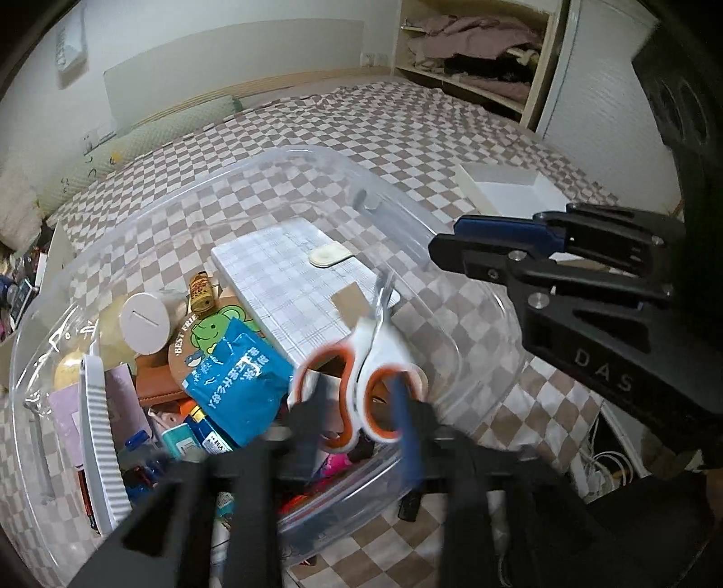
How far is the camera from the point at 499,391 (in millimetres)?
119

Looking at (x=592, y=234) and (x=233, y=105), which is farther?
(x=233, y=105)

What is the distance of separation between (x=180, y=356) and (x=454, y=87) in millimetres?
1496

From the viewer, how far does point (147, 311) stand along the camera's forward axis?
168 millimetres

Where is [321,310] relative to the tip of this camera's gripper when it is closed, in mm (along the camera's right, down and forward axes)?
(-27, -34, 69)

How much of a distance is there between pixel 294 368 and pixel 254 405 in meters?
0.035

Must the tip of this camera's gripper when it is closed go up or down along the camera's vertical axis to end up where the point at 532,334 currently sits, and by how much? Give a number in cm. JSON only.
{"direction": "up", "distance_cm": 2.8}

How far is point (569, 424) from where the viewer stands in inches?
10.73

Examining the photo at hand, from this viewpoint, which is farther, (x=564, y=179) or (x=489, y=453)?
(x=564, y=179)

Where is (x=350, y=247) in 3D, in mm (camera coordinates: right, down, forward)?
(-7, -57, 251)

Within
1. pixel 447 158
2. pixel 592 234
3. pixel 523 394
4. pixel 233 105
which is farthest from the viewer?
pixel 233 105

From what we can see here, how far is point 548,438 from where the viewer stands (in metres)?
0.265

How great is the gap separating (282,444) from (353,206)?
202mm

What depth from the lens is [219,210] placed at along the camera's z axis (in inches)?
8.67

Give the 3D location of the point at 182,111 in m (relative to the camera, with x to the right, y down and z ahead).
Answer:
(-0.673, -0.756, 0.696)

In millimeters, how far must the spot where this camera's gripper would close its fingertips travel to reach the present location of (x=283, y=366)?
59

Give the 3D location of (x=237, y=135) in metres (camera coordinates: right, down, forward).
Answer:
(-0.377, -0.539, 0.679)

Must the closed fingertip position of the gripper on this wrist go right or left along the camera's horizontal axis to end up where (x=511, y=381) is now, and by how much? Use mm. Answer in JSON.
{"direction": "right", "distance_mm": 77}

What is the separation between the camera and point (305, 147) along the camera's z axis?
0.740 ft

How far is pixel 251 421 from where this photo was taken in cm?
15.5

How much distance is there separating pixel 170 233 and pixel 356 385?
21.4cm

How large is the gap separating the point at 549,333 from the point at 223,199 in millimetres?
256

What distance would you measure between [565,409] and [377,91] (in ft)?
4.213

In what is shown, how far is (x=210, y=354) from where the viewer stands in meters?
0.168

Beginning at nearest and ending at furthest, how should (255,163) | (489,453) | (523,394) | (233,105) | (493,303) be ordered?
(489,453) → (493,303) → (255,163) → (523,394) → (233,105)

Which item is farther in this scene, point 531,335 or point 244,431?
point 244,431

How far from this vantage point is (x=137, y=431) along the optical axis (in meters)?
0.136
